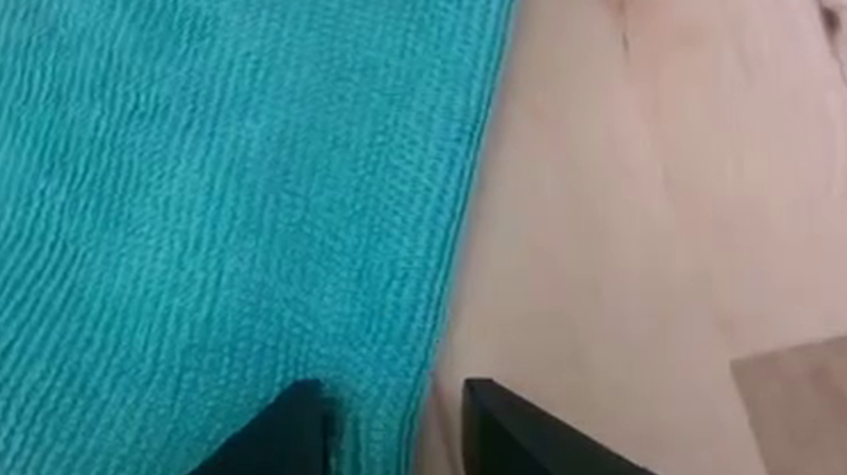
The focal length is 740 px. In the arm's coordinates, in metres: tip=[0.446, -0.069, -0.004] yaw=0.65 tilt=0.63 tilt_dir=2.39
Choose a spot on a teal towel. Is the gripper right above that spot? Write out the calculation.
Teal towel: at (33, 119)
Where the gripper would land: (385, 414)
Offset right in the picture ≈ -0.060 m
Offset up in the picture ≈ 0.052 m
Picture right, in the arm's axes = (cos(yaw), sin(yaw)) = (cos(0.65), sin(0.65)) = (0.796, 0.605)
Picture up, in the arm's axes = (-sin(yaw), cos(yaw)) = (-0.605, 0.796)
Move = offset right × picture right + offset up × picture up = -0.060 × (0.796, 0.605) + 0.052 × (-0.605, 0.796) = (-0.079, 0.005) m
Goal = tip + move = (0.446, -0.069) + (-0.079, 0.005) = (0.367, -0.064) m
Distance to move = √((-0.079)² + 0.005²) = 0.079 m
Lined up (within 0.02 m)? 0.079 ≥ 0.02, so no
